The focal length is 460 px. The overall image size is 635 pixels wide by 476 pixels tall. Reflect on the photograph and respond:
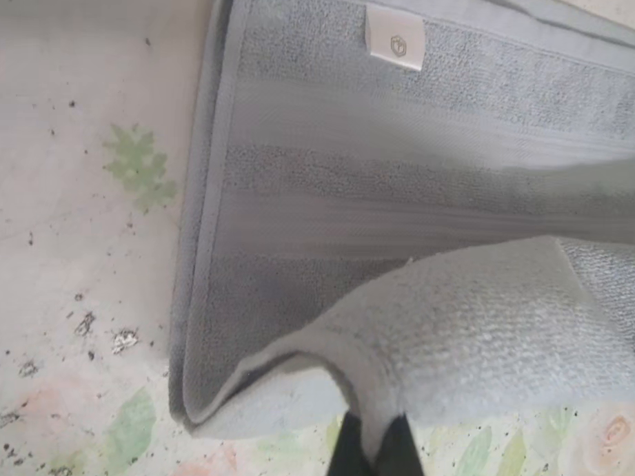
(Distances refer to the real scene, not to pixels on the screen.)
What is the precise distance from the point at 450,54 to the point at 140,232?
0.165 m

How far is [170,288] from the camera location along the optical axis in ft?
0.702

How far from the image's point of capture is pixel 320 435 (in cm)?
26.0

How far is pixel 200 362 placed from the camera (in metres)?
0.227

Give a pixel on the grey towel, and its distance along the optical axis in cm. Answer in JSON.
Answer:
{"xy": [447, 131], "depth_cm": 23.6}

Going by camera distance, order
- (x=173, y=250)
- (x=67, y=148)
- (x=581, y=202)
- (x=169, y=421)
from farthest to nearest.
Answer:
(x=581, y=202), (x=169, y=421), (x=173, y=250), (x=67, y=148)

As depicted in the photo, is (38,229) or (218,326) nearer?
(38,229)

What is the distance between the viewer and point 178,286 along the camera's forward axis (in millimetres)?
215

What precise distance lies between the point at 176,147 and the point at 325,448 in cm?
16.4

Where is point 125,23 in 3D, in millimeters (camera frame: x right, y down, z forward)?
(-73, -78, 181)

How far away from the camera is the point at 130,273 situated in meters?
0.207

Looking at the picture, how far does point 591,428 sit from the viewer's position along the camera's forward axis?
0.339 metres

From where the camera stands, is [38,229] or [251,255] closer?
[38,229]

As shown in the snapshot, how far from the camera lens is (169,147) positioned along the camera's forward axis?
19.8 centimetres

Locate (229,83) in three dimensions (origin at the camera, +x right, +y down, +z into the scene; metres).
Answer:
(-0.037, -0.062, 0.197)

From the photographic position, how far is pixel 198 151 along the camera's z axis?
0.661 ft

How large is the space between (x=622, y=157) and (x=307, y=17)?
22.7 cm

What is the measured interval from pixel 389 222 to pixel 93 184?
0.434 feet
